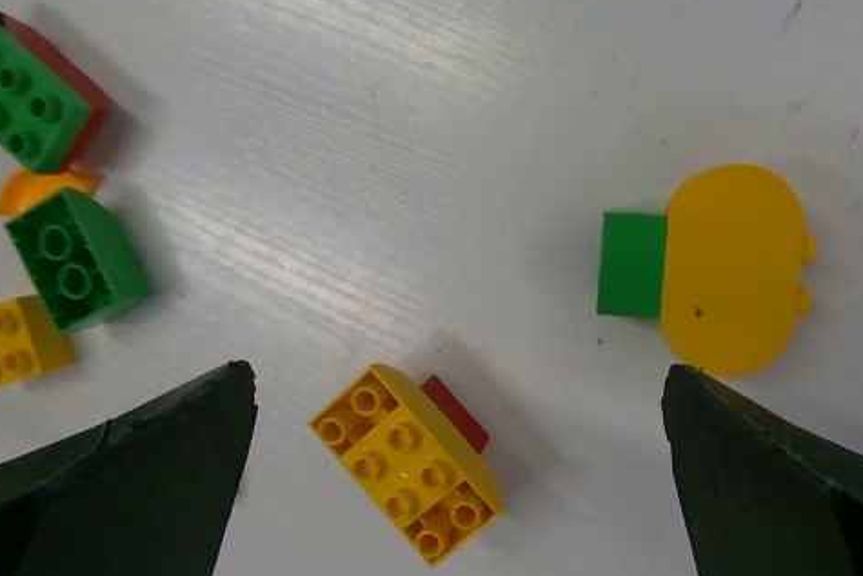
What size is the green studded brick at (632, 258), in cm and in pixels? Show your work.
Physical span ≈ 3.1 cm
Opposite edges: (627, 317), (636, 214)
Apparent span = √((636 − 627)² + (317 − 214)²) = 103 px
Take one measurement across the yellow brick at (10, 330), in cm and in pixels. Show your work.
Physical span ≈ 3.0 cm
Opposite edges: (2, 304), (27, 378)
Apparent span = √((27 − 2)² + (378 − 304)²) = 78 px
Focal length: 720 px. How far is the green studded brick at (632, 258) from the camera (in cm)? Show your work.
Distance from the camera = focal length × physical span ÷ apparent span = 720 × 3.1 ÷ 103 = 21.7 cm
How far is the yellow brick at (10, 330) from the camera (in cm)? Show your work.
Distance from the camera = focal length × physical span ÷ apparent span = 720 × 3.0 ÷ 78 = 27.7 cm
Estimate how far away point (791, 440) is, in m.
0.10
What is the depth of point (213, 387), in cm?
12.8
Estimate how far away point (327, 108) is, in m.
0.26
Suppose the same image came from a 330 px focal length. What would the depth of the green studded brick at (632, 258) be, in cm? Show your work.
Distance from the camera = focal length × physical span ÷ apparent span = 330 × 3.1 ÷ 103 = 9.9 cm
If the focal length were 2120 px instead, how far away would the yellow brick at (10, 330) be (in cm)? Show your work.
Distance from the camera = focal length × physical span ÷ apparent span = 2120 × 3.0 ÷ 78 = 81.5 cm
